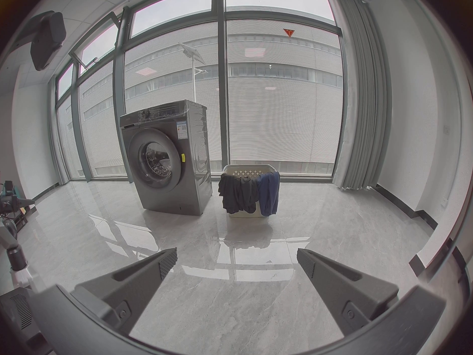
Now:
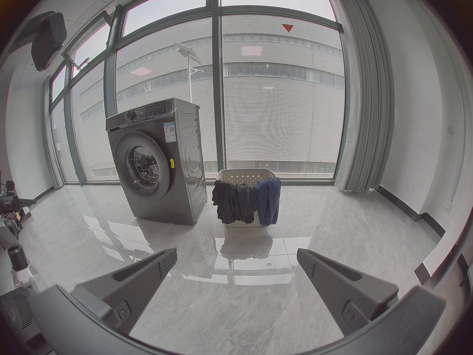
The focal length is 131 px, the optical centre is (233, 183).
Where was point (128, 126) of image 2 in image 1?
[142, 124]
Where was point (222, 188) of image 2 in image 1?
[227, 180]
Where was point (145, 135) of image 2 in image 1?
[158, 132]
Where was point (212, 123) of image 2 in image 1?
[216, 122]
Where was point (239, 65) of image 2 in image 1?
[242, 66]
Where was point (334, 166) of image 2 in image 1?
[333, 165]
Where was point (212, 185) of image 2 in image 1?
[217, 180]
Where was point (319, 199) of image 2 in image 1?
[317, 195]
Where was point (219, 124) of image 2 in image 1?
[224, 123]
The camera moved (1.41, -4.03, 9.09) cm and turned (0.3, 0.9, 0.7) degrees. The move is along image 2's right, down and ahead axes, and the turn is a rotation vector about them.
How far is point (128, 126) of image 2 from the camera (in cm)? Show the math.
Same point in image 1: (142, 124)
Lens distortion: too large to triangulate
Depth by eye ≈ 62.4 cm
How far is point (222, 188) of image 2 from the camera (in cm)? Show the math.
Same point in image 1: (227, 180)
Lens distortion: small
Without the rotation = (227, 180) rotated by (-0.3, -0.9, -0.7) degrees = (225, 181)
Shift in y = 181 − 188 = -7 px, too small to triangulate
Depth by eye ≈ 73.7 cm
